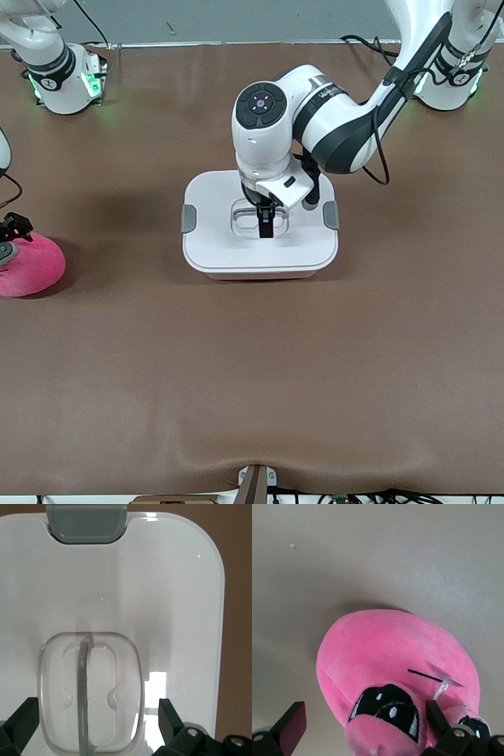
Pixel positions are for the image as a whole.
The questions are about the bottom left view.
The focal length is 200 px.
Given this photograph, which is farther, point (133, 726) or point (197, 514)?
point (197, 514)

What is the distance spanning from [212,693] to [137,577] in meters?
0.12

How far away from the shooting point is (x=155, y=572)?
0.17 meters

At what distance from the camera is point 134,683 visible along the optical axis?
0.19m

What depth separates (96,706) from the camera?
0.19 meters

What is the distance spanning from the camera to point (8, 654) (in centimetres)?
17.3

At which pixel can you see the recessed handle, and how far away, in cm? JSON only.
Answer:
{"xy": [85, 698], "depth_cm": 18.6}

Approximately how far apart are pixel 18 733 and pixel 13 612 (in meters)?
0.10

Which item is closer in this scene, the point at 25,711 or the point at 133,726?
the point at 25,711

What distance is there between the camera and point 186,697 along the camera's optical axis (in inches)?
7.38

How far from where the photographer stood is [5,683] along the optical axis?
17.7 cm

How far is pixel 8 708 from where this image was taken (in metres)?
0.18

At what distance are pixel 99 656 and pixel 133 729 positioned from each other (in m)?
0.08

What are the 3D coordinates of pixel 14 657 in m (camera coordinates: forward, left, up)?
(0.174, 0.099, -0.024)

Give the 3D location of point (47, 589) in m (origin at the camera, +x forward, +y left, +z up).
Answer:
(0.166, 0.065, 0.034)

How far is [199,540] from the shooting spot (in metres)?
0.17

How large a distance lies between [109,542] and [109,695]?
13.3cm
